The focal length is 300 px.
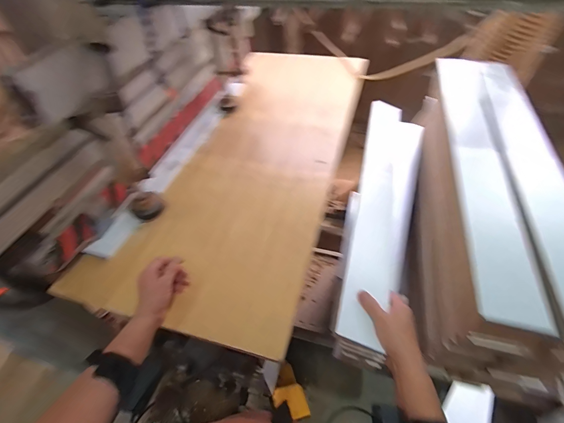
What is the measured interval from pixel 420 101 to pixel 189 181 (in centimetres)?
76.3

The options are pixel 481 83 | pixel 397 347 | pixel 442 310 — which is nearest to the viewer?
pixel 397 347

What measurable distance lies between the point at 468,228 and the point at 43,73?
663 millimetres

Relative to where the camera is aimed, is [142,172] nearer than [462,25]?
Yes

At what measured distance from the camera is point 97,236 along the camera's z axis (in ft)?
2.12

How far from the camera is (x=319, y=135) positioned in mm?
868

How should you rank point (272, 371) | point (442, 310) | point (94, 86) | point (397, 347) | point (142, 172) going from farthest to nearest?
point (272, 371)
point (142, 172)
point (442, 310)
point (94, 86)
point (397, 347)

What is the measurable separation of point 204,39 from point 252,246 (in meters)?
0.63

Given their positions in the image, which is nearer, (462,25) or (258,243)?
(258,243)

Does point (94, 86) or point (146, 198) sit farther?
point (146, 198)

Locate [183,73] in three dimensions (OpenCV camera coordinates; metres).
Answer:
(-0.290, -0.406, 0.875)

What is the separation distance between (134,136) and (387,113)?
712 mm

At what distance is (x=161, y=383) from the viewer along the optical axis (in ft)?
3.52

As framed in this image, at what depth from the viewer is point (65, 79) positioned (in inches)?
17.25

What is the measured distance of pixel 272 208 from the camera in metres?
0.70

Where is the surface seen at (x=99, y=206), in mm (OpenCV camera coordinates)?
(-384, -10, 629)

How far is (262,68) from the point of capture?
3.804 ft

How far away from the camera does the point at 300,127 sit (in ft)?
2.96

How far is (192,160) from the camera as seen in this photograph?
0.83 meters

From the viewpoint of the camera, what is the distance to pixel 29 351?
1070 mm

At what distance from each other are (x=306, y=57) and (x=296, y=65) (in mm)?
72

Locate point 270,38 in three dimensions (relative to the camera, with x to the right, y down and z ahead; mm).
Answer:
(-57, -860, 1485)

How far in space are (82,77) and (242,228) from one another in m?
0.39
